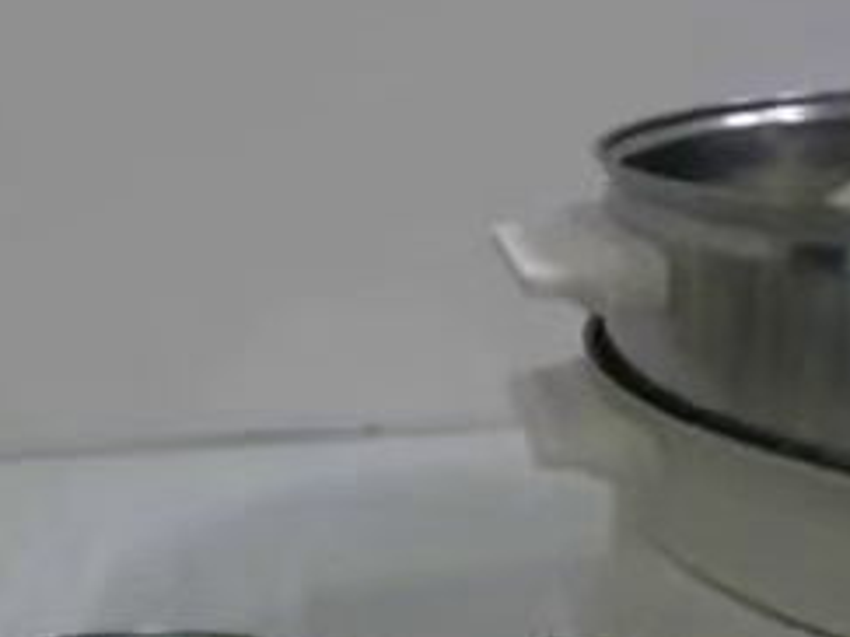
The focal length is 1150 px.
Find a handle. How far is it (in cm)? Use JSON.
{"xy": [582, 264], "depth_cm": 36.9}
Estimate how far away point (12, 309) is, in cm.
72.9
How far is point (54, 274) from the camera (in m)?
0.722
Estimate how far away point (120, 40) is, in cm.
67.4
